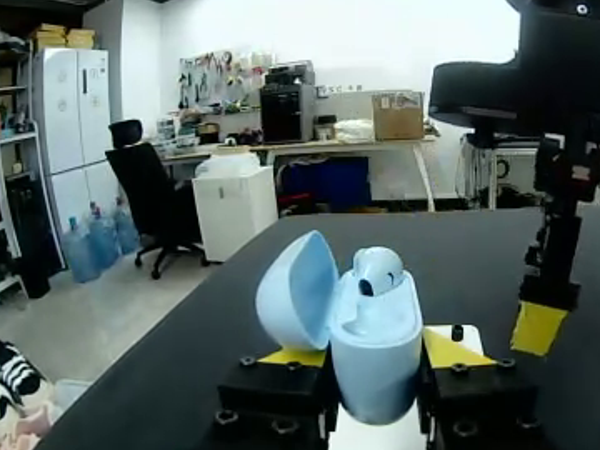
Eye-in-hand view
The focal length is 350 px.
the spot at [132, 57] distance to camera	309.2cm
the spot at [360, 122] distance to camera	249.4cm
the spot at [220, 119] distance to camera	336.9cm
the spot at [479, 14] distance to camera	234.8cm
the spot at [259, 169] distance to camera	232.3cm
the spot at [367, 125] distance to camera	245.0cm
